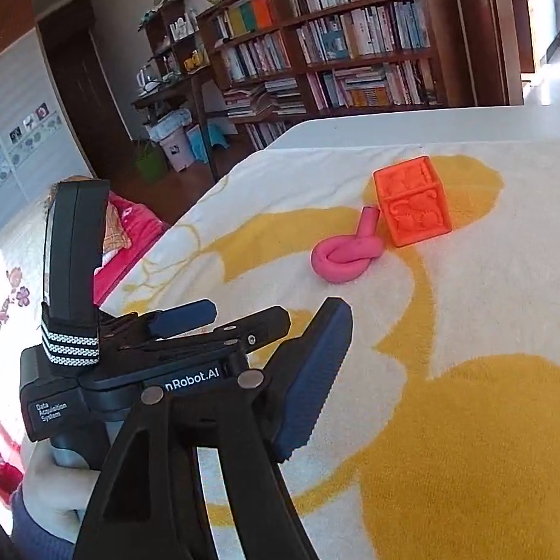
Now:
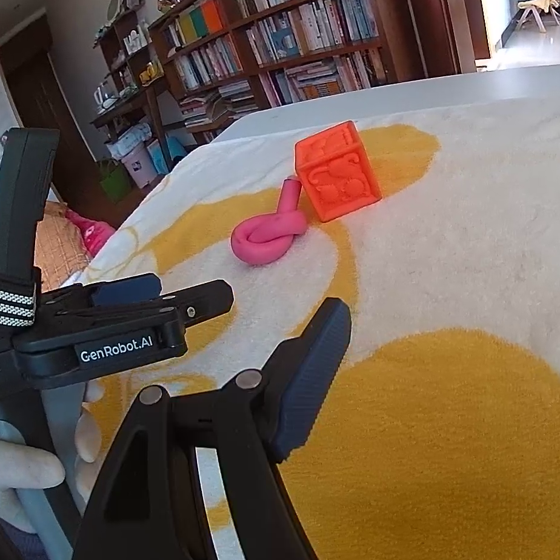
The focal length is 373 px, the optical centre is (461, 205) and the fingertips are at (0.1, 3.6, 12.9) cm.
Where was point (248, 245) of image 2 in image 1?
[328, 264]
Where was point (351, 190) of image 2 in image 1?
[427, 221]
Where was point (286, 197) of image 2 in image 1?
[366, 223]
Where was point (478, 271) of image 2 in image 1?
[540, 304]
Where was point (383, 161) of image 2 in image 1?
[453, 192]
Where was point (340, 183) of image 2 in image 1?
[418, 215]
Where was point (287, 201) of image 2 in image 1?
[367, 226]
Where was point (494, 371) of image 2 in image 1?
[549, 391]
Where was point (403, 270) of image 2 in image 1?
[475, 298]
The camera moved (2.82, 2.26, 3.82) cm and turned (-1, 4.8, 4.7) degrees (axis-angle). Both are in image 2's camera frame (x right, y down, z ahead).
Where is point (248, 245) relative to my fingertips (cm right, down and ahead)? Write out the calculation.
Same point in image 1: (328, 264)
Lens distortion: too large to triangulate
Depth ~ 23.3 cm
Right of the camera ~ -15.2 cm
Down from the camera ~ 2.9 cm
Offset = (right, down, depth) - fingertips = (-15.2, 2.9, 23.3) - (0.1, 3.6, 12.9) = (-15.3, -0.7, 10.4) cm
If I closed now, would that point be between the fingertips? no
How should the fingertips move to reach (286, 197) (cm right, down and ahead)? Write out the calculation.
Same point in image 1: (366, 223)
Lens distortion: too large to triangulate
Depth ~ 25.8 cm
Right of the camera ~ -13.1 cm
Down from the camera ~ -0.6 cm
Offset = (right, down, depth) - fingertips = (-13.1, -0.6, 25.8) - (0.1, 3.6, 12.9) = (-13.2, -4.2, 12.9) cm
If I closed now, would that point be between the fingertips? no
